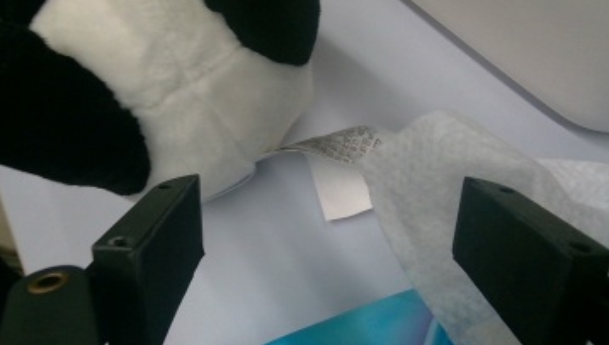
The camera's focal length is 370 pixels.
Quick one: depth of the white wipe sheet located at (x=458, y=177)? (Unit: inches) 3.7
Would you say the surface at (x=45, y=68) or the surface at (x=504, y=192) is farther from the camera? surface at (x=45, y=68)
is the surface at (x=70, y=254) more distant from the lens than the surface at (x=591, y=75) yes
